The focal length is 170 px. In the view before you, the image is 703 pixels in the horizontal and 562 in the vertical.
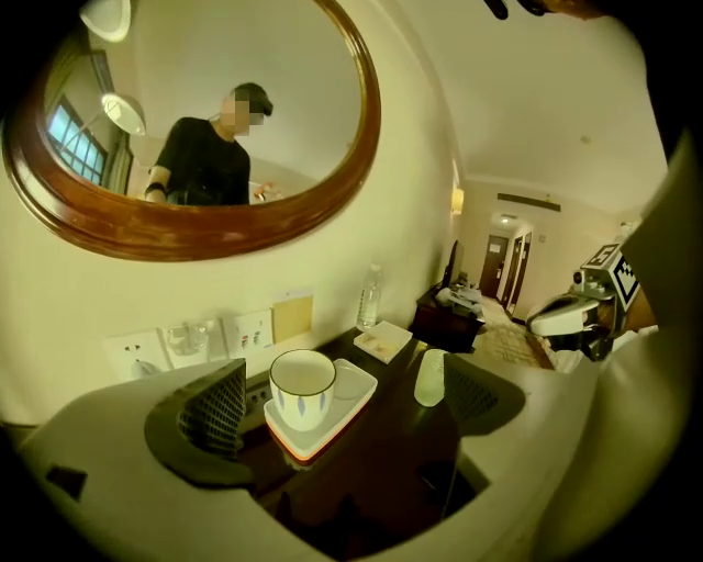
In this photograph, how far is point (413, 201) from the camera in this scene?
2.400ft

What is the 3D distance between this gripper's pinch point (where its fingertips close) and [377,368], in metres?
0.318

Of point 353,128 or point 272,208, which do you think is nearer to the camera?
point 272,208

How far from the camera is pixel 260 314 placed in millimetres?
282

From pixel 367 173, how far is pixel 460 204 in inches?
85.04

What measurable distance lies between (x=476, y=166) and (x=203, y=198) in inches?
161.34

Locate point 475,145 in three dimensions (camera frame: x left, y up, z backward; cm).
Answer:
(-211.1, 217.5, -185.0)

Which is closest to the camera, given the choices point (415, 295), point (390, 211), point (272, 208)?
point (272, 208)

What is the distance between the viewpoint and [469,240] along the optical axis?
306.7cm

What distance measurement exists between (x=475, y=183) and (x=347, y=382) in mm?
4365

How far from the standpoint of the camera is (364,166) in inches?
14.62

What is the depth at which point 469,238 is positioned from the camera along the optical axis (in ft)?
10.041

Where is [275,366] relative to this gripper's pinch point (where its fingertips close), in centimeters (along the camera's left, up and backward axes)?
(9.1, -5.1, -6.6)

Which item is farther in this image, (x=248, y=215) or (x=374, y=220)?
(x=374, y=220)

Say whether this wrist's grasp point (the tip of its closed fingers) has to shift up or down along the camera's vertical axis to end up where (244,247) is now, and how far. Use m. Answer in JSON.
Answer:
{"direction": "up", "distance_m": 0.099}

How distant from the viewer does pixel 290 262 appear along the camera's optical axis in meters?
0.314

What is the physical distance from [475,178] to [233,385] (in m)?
4.503

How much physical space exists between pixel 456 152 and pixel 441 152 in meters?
1.193

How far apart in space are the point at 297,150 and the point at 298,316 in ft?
1.100

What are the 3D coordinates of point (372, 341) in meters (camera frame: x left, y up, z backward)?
(-0.078, -0.179, -0.449)

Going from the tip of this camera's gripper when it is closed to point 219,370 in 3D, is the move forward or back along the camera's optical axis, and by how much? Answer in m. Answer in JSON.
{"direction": "back", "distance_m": 0.041}

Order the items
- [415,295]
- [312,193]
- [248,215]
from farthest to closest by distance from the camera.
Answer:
[415,295]
[312,193]
[248,215]

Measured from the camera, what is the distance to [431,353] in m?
0.288

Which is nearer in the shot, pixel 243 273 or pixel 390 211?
pixel 243 273

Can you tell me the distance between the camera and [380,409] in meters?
0.257

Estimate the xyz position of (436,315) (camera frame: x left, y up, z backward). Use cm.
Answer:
(-65.9, -26.7, -109.7)

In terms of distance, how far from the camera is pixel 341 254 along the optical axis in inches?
16.49
